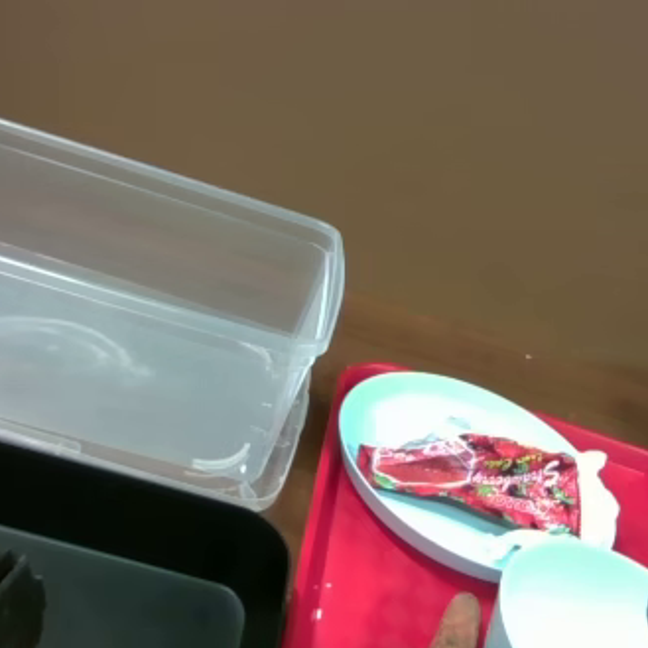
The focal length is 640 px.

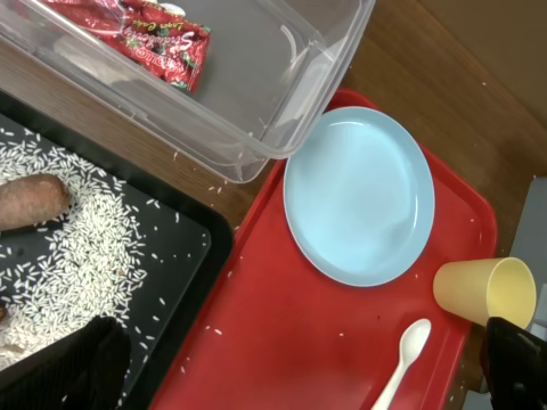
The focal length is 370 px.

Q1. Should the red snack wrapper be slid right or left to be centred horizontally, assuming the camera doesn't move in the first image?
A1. Left

